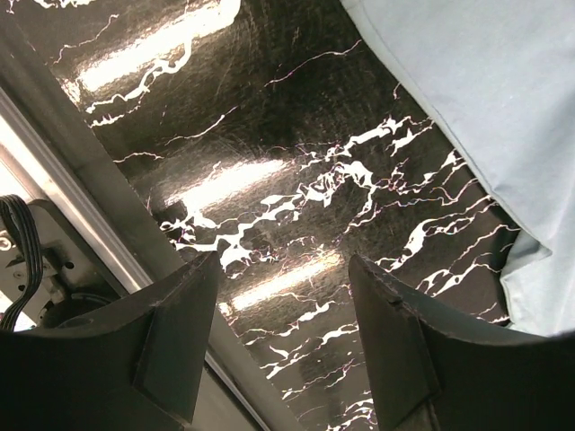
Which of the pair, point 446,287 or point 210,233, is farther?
point 446,287

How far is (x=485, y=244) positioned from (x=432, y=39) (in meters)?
0.178

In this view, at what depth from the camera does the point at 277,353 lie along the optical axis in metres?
0.324

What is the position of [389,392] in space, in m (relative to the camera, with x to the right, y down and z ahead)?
(0.028, 0.048, 0.096)

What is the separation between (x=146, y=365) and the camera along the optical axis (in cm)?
7.8

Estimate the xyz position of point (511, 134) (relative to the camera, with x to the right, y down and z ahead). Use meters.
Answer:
(0.169, -0.064, 0.263)

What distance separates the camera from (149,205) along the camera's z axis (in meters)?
0.250

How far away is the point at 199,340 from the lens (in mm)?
123

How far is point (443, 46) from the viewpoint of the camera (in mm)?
230

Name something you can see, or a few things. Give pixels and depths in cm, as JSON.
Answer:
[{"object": "cloth", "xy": [485, 109], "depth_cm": 25.2}, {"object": "metal rail", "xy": [81, 193], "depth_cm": 24.4}]

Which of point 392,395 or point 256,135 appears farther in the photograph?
point 256,135

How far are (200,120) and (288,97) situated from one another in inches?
2.38

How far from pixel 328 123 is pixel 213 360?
9.10 inches

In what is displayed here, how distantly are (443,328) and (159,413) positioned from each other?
0.071m

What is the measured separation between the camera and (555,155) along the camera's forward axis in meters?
0.277

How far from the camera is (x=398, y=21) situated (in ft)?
0.725

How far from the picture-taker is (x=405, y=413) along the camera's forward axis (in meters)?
0.083

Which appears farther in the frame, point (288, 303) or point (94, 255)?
point (288, 303)
